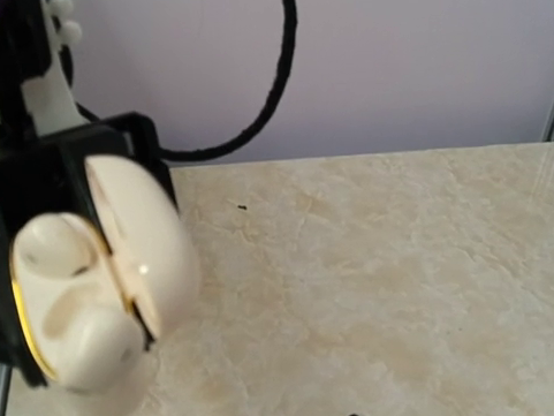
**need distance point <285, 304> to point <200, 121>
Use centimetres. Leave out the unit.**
29.6

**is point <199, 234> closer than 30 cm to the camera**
No

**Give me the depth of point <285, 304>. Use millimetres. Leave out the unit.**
540

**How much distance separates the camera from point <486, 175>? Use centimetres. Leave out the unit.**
72.2

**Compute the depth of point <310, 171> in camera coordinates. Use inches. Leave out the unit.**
28.1

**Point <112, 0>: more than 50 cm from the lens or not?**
Yes

